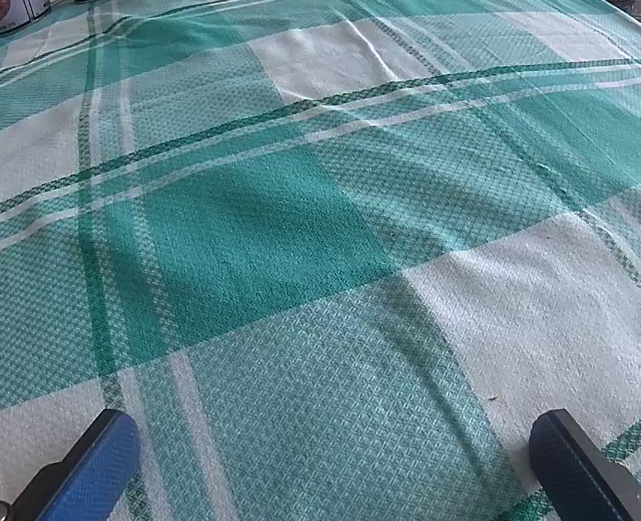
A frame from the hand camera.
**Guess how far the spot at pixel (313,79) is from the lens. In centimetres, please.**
20.9

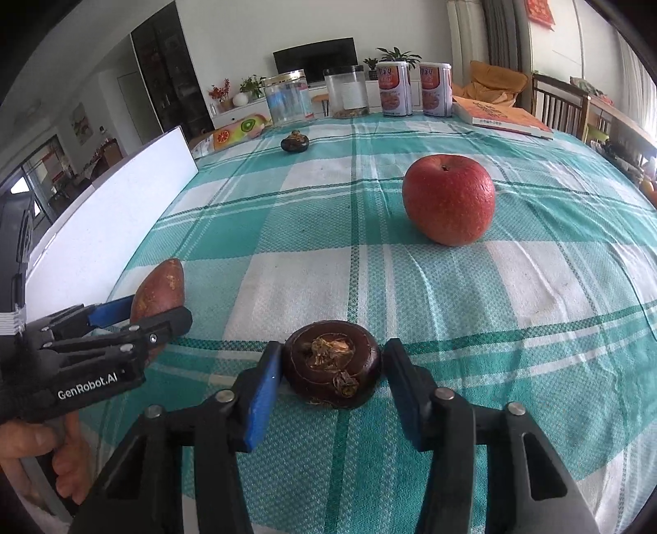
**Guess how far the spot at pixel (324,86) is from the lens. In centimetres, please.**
203.6

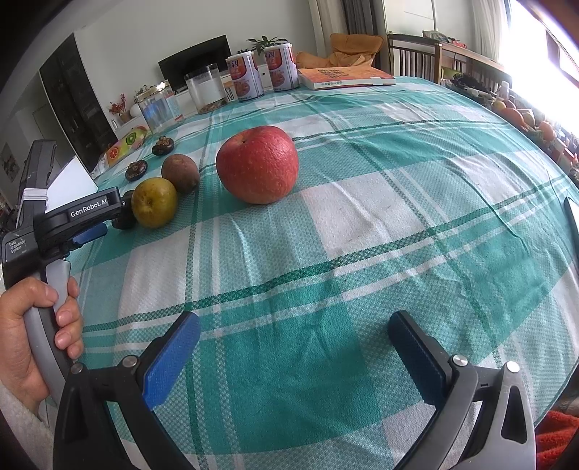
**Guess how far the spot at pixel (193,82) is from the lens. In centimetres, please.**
37.1

